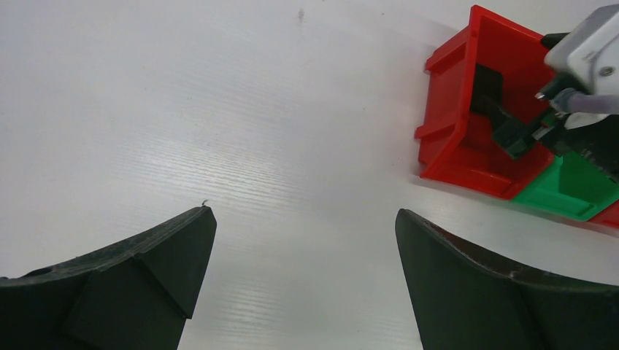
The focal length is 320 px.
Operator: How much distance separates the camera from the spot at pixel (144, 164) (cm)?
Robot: 29
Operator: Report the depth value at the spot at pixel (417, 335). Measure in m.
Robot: 0.35
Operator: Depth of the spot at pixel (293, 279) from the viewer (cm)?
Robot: 32
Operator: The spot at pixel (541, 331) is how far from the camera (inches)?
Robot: 2
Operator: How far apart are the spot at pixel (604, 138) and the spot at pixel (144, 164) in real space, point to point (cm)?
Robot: 37
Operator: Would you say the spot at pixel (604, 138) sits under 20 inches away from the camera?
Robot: Yes.
